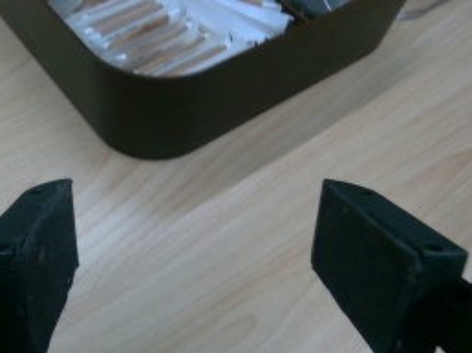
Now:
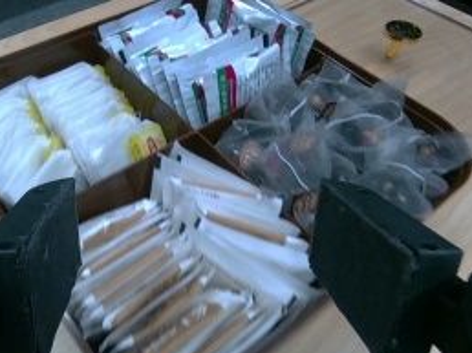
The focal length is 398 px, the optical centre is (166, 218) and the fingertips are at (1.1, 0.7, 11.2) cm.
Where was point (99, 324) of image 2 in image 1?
[97, 46]
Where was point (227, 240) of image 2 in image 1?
[210, 0]
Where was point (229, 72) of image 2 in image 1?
out of view
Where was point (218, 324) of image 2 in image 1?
[199, 50]
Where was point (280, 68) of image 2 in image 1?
out of view
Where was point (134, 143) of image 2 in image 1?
out of view
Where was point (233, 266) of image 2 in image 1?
[214, 17]
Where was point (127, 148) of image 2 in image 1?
out of view
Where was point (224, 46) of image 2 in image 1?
out of view
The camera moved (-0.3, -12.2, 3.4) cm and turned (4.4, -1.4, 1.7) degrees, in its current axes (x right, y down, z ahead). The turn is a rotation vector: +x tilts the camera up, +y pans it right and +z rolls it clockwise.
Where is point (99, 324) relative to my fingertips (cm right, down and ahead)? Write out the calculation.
Match in image 1: (97, 46)
Lens distortion: small
Corrected for the turn = (97, 46) rotated by (-4.4, 1.4, -1.7) degrees = (104, 84)
Shift in y = 84 − 324 = -240 px
Pixels from centre = 84 − 218 = -134 px
Depth = (focal length × move down − pixels from centre × move ahead) ÷ shift = (398 × (-12.2) − (-134) × 3.4) ÷ (-240) = (-4855.6 − (-455.6)) ÷ (-240) = -4400 ÷ (-240) = 18.3 cm
Right of the camera = (x − centre x) × depth ÷ focal length = (99 − 166) × 18.3 ÷ 398 = -3.1 cm
Down from the camera = (y − centre y) × depth ÷ focal length = (324 − 218) × 18.3 ÷ 398 = 4.9 cm
From the fingertips = (right, down, depth) − fingertips = (-3.1, 4.9, 18.3) − (1.1, 0.7, 11.2) = (-4.2, 4.2, 7.1) cm
If I closed now, would that point be between the fingertips? no
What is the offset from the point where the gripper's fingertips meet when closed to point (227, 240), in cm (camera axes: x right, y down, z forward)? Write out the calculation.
Match in image 1: (210, 0)
Lens distortion: small
Corrected for the turn = (210, 0) rotated by (-4.4, 1.4, -1.7) degrees = (212, 36)
Shift in y = 36 − 240 = -204 px
Pixels from centre = 36 − 218 = -182 px
Depth = (focal length × move down − pixels from centre × move ahead) ÷ shift = (398 × (-12.2) − (-182) × 3.4) ÷ (-204) = (-4855.6 − (-618.8)) ÷ (-204) = -4236.8 ÷ (-204) = 20.8 cm
Right of the camera = (x − centre x) × depth ÷ focal length = (227 − 166) × 20.8 ÷ 398 = 3.2 cm
Down from the camera = (y − centre y) × depth ÷ focal length = (240 − 218) × 20.8 ÷ 398 = 1.1 cm
From the fingertips = (right, down, depth) − fingertips = (3.2, 1.1, 20.8) − (1.1, 0.7, 11.2) = (2.1, 0.4, 9.6) cm
If I closed now, would that point be between the fingertips? no
